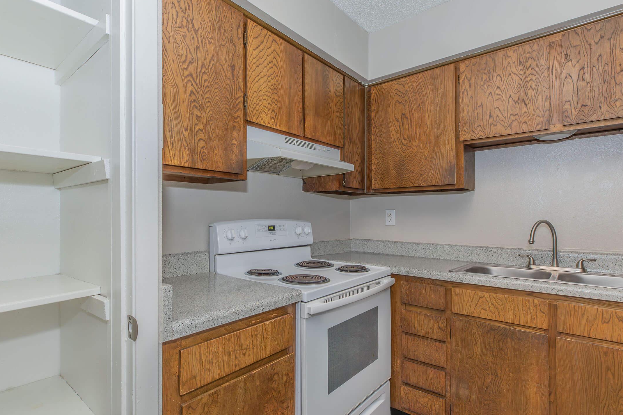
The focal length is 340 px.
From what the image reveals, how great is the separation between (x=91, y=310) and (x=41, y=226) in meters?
0.39

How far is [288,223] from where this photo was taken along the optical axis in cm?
208

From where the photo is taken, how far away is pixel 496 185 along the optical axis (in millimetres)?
2144

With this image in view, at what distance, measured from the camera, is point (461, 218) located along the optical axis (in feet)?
7.43

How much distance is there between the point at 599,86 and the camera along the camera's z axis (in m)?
1.62

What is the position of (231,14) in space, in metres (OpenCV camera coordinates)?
(-0.36, -0.86, 1.52)

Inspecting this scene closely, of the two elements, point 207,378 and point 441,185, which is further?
point 441,185

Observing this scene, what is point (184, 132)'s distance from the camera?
1344 millimetres

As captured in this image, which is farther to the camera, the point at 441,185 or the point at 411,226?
the point at 411,226

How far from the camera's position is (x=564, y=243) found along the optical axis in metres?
1.91

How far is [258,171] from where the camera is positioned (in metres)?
2.00

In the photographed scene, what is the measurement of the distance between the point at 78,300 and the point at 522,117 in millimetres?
2140

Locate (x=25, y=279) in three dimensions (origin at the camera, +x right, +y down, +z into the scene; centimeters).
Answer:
(-92, 23, 109)

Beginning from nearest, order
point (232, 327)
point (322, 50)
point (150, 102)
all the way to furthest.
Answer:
point (150, 102)
point (232, 327)
point (322, 50)

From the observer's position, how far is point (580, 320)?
1.41 metres

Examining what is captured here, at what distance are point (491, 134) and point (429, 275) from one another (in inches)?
34.1

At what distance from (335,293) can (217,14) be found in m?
1.30

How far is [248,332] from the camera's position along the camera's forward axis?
1157 mm

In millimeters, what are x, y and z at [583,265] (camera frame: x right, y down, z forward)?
(1446, 311, 1815)

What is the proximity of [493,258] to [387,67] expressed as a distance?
1.42 metres

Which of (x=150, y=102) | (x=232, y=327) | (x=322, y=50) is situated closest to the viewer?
(x=150, y=102)

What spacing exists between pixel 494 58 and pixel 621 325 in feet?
4.71

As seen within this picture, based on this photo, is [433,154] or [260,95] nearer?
[260,95]
